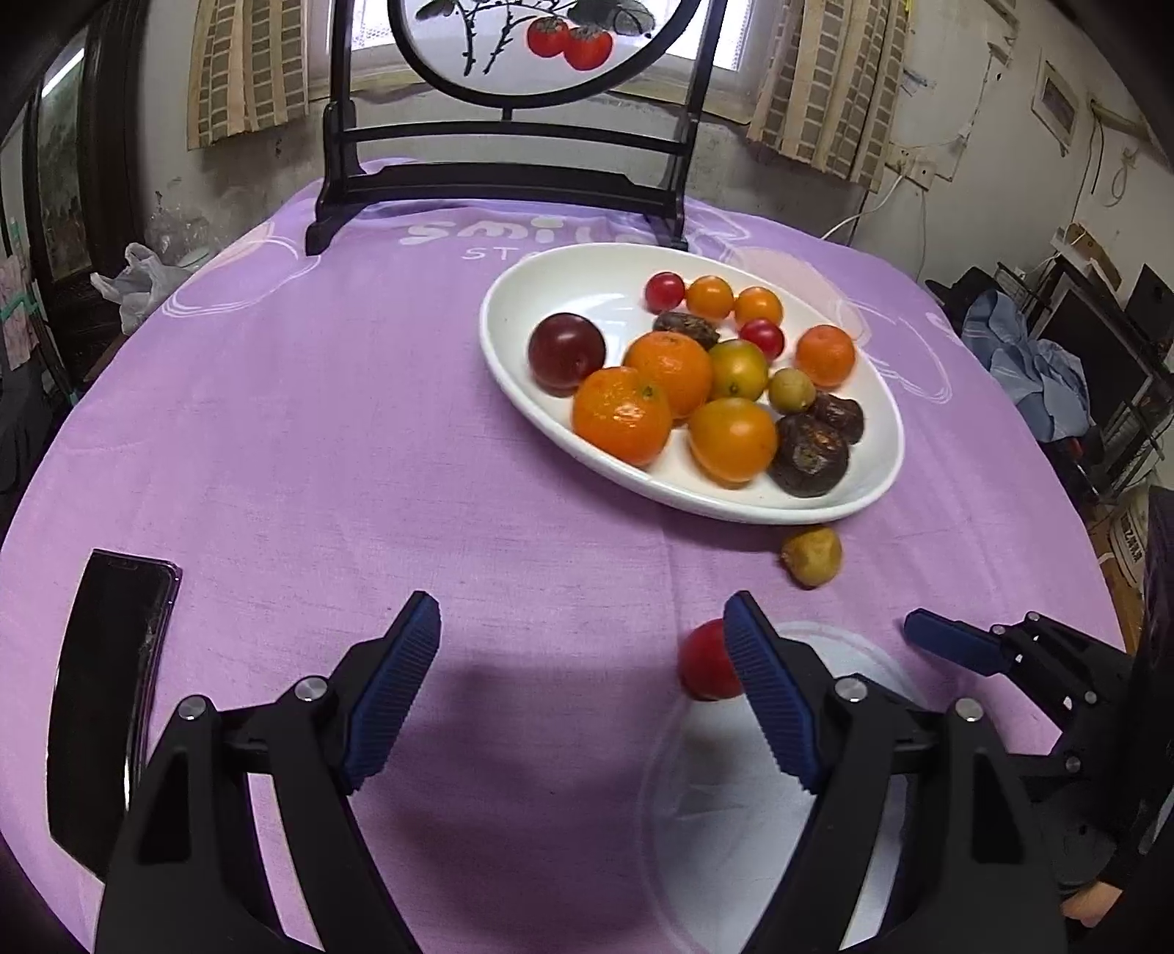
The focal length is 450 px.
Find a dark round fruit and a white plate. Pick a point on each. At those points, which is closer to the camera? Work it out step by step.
Dark round fruit: at (564, 349), depth: about 20.4 cm
White plate: at (596, 282), depth: about 29.6 cm
Depths: 20.4 < 29.6
Closer: dark round fruit
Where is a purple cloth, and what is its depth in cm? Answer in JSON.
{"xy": [307, 435], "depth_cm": 19.3}
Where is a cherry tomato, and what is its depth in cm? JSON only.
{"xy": [760, 332], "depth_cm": 26.3}
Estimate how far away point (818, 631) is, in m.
0.17
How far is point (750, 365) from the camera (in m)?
0.21
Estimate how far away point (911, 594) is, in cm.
18.7
